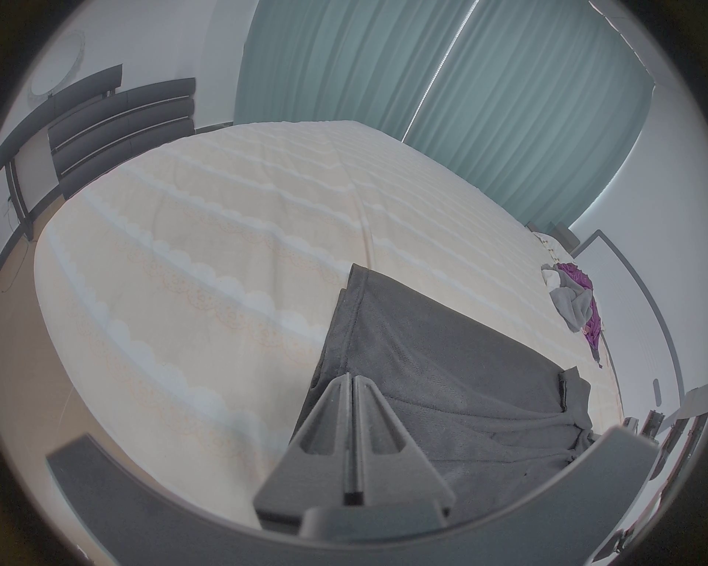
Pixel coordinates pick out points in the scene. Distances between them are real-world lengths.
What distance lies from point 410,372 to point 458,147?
5.410 feet

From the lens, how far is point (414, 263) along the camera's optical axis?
0.241m

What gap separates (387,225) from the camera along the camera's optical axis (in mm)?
271

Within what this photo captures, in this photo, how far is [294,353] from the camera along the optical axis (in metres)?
0.127

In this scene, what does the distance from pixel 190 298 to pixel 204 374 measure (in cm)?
5.9

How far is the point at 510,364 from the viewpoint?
176 mm

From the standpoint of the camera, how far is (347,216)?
24.6cm

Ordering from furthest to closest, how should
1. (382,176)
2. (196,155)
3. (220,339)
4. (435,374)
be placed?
(382,176), (196,155), (435,374), (220,339)

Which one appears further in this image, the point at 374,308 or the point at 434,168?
the point at 434,168

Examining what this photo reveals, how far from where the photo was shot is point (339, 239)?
214 mm

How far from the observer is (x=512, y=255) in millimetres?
460

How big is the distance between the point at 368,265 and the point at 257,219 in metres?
0.131

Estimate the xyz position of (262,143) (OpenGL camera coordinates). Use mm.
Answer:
(-190, 292, -323)

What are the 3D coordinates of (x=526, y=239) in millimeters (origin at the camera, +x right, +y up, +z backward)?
(858, 215, -736)

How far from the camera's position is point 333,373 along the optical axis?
121 millimetres

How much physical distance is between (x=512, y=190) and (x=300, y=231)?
1.838 m

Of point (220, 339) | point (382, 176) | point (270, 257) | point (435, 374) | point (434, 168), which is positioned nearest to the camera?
point (220, 339)

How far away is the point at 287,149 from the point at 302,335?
1.262 ft

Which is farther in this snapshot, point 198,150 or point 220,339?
point 198,150

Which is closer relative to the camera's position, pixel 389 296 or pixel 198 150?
pixel 389 296

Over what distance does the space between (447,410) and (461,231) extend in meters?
0.376

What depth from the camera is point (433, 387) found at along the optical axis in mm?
128

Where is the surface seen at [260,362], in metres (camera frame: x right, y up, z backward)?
(-0.062, -0.053, -0.114)
